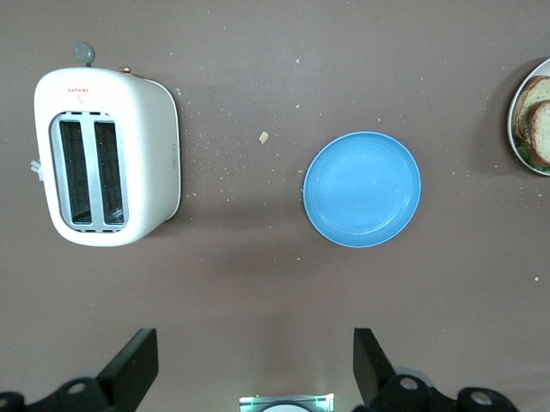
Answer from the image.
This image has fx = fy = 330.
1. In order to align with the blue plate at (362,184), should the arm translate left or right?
right
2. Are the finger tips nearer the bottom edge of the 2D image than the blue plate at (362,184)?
yes
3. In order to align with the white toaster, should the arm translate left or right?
left
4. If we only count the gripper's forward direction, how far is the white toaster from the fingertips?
10.7in
